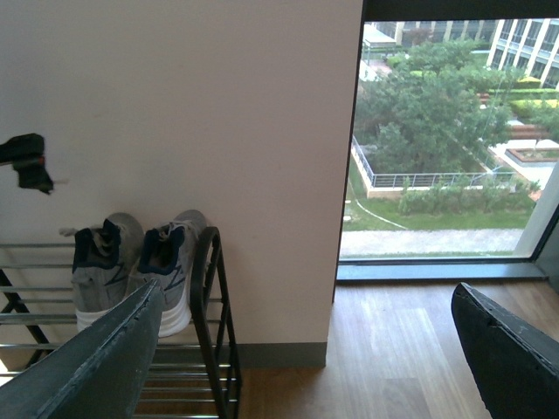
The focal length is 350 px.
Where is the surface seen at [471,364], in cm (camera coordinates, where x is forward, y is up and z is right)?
(9.1, -4.0, 5.1)

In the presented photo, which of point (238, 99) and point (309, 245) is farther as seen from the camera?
point (309, 245)

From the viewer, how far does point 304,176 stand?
645 millimetres

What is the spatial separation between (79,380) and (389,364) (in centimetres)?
108.9

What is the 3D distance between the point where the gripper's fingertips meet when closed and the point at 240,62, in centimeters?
50.8

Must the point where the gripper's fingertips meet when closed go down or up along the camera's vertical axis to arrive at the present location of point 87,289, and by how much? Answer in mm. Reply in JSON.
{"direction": "down", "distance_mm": 90}

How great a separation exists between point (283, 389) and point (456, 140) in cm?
86.1

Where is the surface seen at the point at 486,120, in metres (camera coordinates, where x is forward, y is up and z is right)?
(0.972, 0.262, 0.582)

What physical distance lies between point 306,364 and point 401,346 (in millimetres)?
301

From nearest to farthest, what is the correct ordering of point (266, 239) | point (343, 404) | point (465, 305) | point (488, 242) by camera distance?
point (465, 305) → point (266, 239) → point (343, 404) → point (488, 242)

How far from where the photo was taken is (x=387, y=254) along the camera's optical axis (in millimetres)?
1267

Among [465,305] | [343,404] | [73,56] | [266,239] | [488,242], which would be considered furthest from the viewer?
[488,242]

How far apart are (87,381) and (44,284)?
88.1cm

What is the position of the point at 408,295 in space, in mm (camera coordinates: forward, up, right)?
(1220, -288, 453)

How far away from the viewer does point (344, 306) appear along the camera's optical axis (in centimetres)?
118.3

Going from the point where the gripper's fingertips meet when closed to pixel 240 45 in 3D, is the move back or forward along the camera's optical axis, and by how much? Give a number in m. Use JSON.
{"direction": "forward", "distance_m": 0.420}

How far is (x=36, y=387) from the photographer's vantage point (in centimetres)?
6.1

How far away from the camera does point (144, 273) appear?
0.43 metres

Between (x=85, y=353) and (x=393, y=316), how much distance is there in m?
1.20

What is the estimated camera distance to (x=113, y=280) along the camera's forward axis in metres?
0.53

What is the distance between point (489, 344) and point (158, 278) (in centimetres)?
41.4

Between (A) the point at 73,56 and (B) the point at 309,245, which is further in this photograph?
(B) the point at 309,245

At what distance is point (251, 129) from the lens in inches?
23.33

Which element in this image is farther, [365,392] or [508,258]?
[508,258]

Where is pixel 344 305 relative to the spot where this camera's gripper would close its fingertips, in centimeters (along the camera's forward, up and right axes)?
(109.0, -29.1, 21.4)

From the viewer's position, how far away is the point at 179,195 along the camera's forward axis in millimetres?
658

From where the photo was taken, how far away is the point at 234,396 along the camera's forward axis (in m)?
0.91
